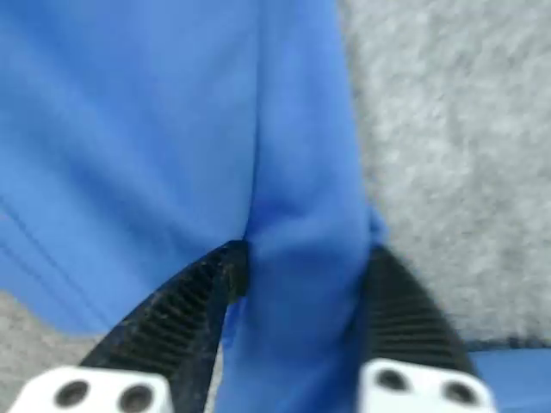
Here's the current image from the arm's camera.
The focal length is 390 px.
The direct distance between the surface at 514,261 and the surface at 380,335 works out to 0.071 meters.
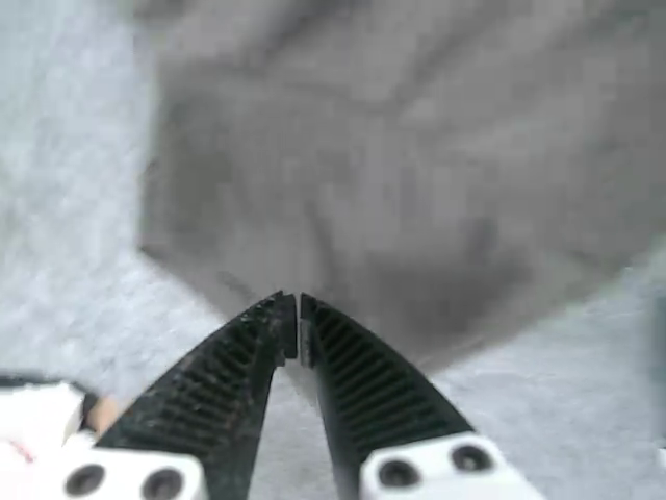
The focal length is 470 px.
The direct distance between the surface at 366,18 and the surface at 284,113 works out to 0.032 meters.
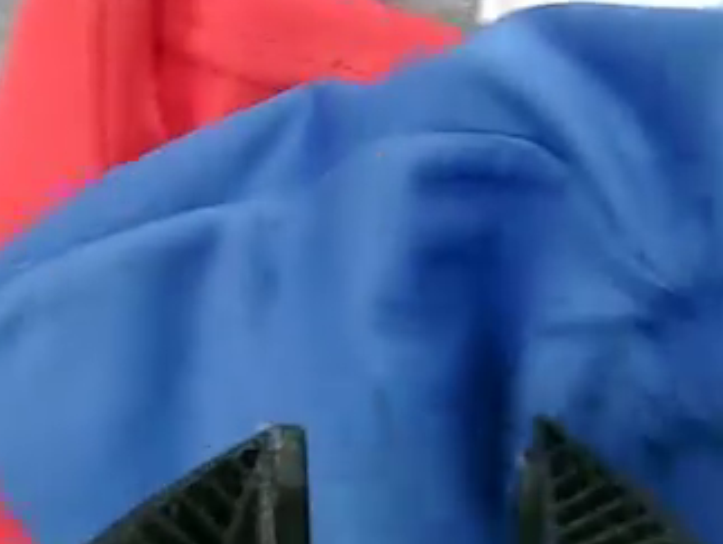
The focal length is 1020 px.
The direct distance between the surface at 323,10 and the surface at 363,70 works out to 0.012 meters.
